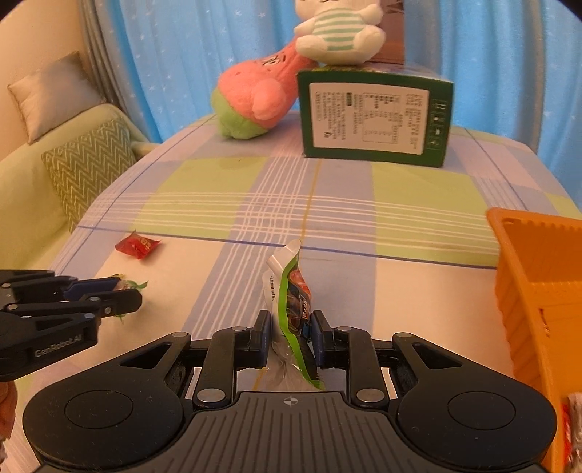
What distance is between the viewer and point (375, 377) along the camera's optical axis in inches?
2.51

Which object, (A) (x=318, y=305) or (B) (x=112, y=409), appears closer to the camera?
(B) (x=112, y=409)

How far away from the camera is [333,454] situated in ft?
0.130

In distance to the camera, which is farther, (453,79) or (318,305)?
(453,79)

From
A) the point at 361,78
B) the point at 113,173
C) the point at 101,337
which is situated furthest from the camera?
the point at 113,173

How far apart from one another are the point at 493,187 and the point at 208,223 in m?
0.377

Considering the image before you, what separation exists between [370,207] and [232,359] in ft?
0.812

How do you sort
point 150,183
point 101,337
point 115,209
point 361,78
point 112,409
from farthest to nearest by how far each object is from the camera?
point 150,183 > point 115,209 > point 361,78 > point 101,337 > point 112,409

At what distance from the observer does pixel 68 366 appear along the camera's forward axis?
0.178m

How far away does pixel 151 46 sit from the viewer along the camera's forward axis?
77.6cm

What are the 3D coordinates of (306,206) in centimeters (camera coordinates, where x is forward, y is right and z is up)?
(29.4, 1.8, 4.9)

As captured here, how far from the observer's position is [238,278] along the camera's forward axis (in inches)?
9.32

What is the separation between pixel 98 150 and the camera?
2.772 ft

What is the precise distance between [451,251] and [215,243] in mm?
233

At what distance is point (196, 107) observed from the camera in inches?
37.00

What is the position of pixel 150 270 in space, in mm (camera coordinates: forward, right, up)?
(254, -142, -19)

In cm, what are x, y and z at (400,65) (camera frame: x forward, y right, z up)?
(32.3, 17.0, 28.6)

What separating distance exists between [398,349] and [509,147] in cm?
56.5

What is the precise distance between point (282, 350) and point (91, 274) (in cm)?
26.8

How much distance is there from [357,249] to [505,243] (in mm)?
133

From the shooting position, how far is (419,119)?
0.292 metres

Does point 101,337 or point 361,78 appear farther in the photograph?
point 361,78

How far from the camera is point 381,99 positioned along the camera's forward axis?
28.9 cm
